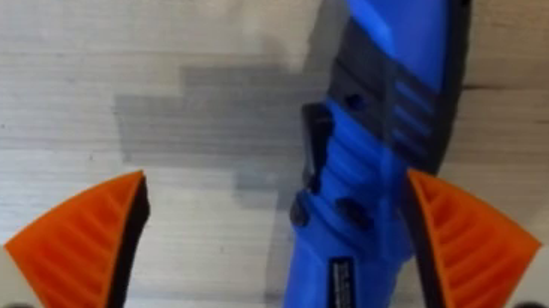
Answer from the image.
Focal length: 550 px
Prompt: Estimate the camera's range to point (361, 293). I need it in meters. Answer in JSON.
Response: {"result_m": 0.234}

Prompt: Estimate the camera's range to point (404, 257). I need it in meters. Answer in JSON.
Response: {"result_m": 0.231}

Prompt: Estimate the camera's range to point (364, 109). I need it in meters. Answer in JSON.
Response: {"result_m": 0.198}

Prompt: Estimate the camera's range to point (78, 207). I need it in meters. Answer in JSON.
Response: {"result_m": 0.153}

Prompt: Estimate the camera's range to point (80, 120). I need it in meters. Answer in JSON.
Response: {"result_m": 0.239}

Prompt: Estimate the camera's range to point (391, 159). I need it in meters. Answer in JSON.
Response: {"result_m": 0.199}

